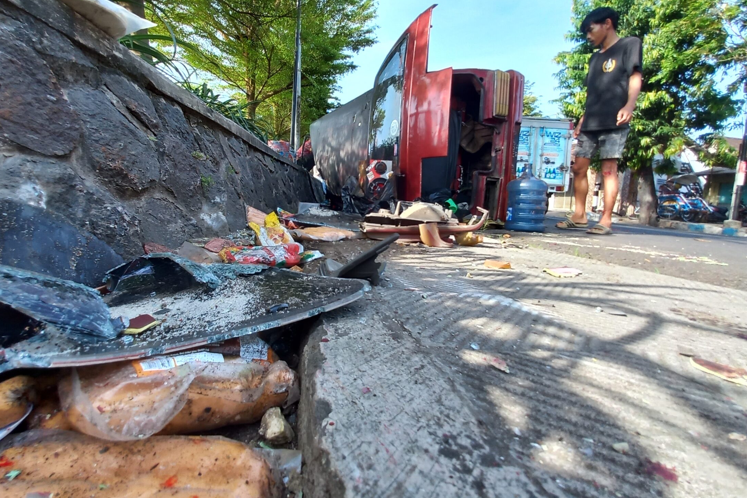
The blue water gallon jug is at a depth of 3.17 metres.
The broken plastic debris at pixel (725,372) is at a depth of 0.97 metres.
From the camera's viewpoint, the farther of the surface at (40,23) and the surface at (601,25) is the surface at (601,25).
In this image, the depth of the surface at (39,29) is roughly 1.20 metres.
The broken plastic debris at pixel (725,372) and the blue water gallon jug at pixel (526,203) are 2.29 metres apart.
